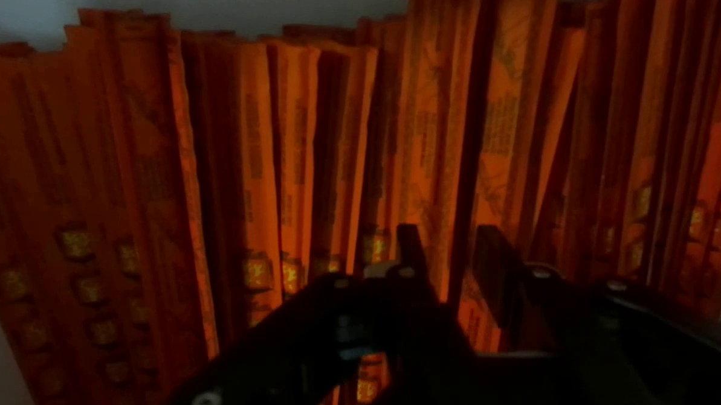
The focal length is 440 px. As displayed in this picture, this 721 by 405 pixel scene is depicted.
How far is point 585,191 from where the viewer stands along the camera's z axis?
173mm

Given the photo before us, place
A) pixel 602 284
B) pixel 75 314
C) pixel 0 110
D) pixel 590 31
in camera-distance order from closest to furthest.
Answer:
pixel 602 284
pixel 590 31
pixel 0 110
pixel 75 314

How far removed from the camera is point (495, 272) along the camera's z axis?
0.464 feet

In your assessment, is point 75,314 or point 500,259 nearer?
point 500,259

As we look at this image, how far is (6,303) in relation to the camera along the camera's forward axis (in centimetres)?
19.7

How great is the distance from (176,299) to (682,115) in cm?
22.1

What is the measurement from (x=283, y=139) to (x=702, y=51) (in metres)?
0.16

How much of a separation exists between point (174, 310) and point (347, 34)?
0.14m

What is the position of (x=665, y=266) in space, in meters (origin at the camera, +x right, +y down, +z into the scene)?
(0.132, 0.028, 0.191)

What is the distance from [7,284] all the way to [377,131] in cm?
17.6

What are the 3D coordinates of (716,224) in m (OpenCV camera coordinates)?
(0.150, 0.009, 0.185)

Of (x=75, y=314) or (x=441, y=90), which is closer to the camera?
(x=441, y=90)

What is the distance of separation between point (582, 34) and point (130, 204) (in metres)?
0.18

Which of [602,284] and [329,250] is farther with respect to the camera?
[329,250]

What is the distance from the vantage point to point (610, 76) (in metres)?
0.16

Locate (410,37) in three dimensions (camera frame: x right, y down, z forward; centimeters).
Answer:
(1.8, -5.9, 15.7)

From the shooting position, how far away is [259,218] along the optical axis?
0.586ft

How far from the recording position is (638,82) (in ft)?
0.52

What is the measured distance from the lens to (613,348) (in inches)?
3.50

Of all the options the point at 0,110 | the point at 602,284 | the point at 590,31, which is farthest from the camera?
the point at 0,110

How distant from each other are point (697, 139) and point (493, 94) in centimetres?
8.7

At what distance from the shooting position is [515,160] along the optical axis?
167mm

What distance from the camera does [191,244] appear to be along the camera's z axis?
7.40 inches
